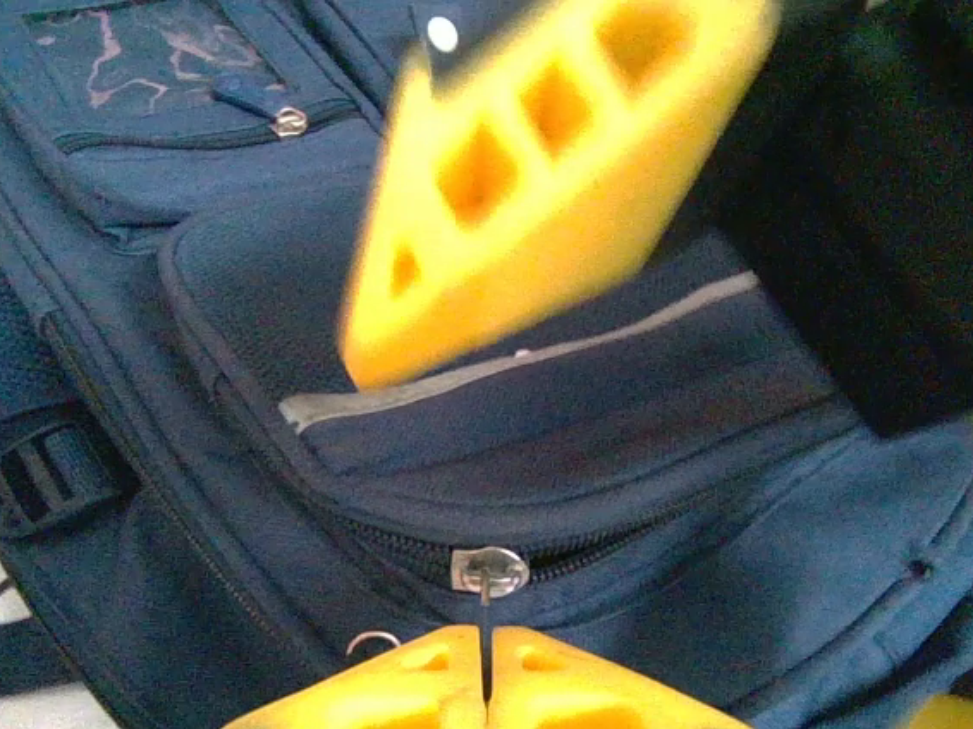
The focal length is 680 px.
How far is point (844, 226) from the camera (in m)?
0.106
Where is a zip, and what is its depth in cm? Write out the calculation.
Location: (299, 121)
Edge pixels: (64, 153), (360, 113)
Apparent span = √((360 - 64)² + (153 - 113)²) = 299 px
Physical span ≈ 10.5 cm
Depth = focal length · physical span / apparent span = 680 · 10.5 / 299 = 23.9 cm
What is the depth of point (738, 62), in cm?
7.6
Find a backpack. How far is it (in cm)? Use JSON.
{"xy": [207, 516], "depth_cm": 15.9}
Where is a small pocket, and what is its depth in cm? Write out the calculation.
Location: (153, 110)
Edge pixels: (14, 122), (367, 122)
Apparent span = 367 - 14 = 353 px
Physical span ≈ 11.9 cm
Depth = focal length · physical span / apparent span = 680 · 11.9 / 353 = 22.9 cm
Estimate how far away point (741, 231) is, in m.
0.122
